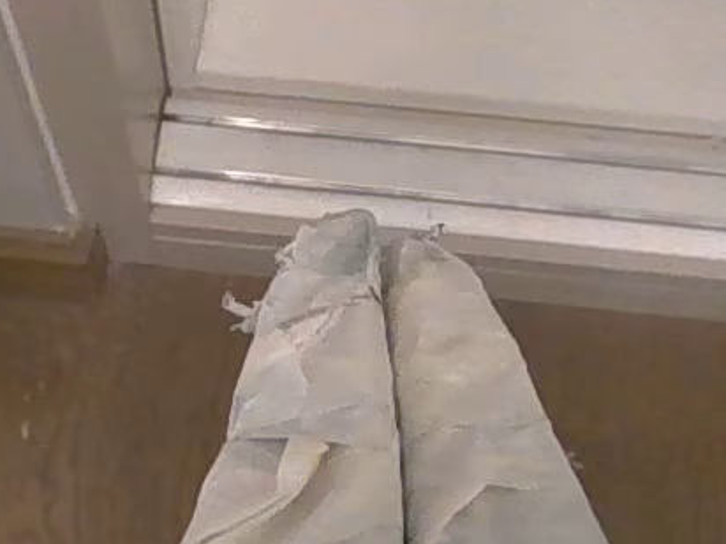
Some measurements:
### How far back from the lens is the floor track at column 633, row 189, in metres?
0.786 metres

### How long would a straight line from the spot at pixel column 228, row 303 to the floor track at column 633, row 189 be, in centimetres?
28.7 centimetres

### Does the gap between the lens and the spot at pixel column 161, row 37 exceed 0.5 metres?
Yes

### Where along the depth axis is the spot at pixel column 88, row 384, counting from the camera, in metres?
0.767 metres

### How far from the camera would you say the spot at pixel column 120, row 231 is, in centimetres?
77.2 centimetres

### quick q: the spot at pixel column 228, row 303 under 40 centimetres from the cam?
No

